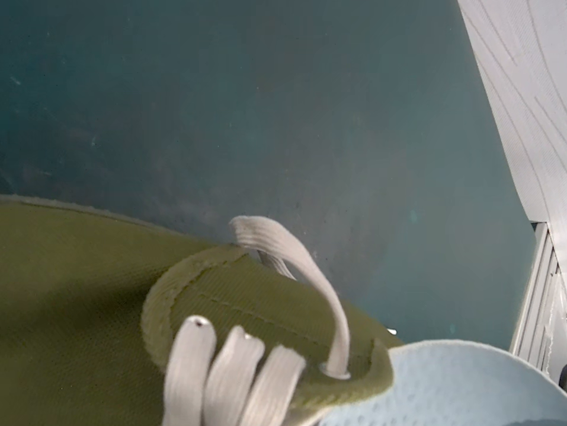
Query: Range to the spot at <82, 87>? Use centimeters.
Result: 15 cm or so.
Query: From where this photo was taken, how far away is the spot at <465, 190>? Use centimeters.
Result: The camera is 39 cm from the spot at <465, 190>.
Query: which is deeper the spot at <331, 110> or the spot at <479, 251>
Result: The spot at <479, 251> is the more distant one.
Query: Estimate how far from the lens the spot at <478, 133> is. Use centimeters.
Result: The camera is 42 cm from the spot at <478, 133>.
Query: What is the direct line distance between the spot at <331, 110> and the spot at <481, 279>? Use centimeters.
Result: Approximately 25 cm.
Query: In three-dimensional space, how far apart are the spot at <479, 251> and the spot at <465, 190>? Use centimeters.
Result: I'd say 6 cm.
Query: Tell me the distance from the viewpoint to the spot at <479, 228>. Use centimeters.
Result: About 40 cm from the camera.
